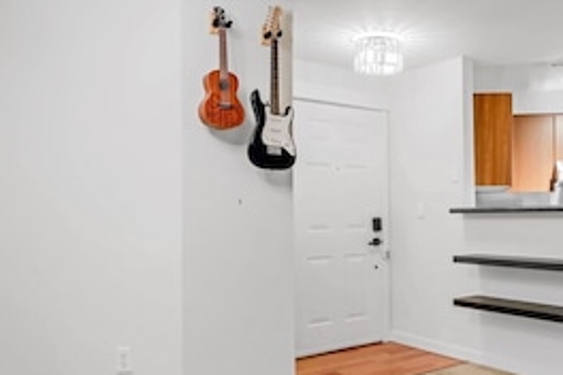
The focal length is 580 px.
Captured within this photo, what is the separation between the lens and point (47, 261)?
327cm

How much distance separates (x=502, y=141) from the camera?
4.69 metres

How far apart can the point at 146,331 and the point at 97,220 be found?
62 cm

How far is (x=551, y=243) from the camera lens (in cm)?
357

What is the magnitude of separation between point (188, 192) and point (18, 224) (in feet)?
3.00

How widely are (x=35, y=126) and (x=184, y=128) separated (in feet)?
2.56

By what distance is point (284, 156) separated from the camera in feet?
10.6

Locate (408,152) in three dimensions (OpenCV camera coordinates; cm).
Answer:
(110, -30, 479)

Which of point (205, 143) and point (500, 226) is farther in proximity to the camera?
point (500, 226)

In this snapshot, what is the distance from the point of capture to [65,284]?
3.24 m

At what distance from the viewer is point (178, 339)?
305 cm

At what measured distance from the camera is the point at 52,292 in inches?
128

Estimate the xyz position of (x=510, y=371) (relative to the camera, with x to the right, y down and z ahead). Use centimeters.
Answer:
(161, 130, 374)

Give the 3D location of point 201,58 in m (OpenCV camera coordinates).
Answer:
(-0.37, -0.66, 3.16)

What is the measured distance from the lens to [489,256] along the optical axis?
391cm

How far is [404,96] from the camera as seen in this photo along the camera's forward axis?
489cm

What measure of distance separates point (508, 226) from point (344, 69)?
191 centimetres

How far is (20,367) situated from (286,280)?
1.41 metres

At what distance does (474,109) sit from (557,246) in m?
1.59

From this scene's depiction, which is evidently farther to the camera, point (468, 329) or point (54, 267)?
point (468, 329)
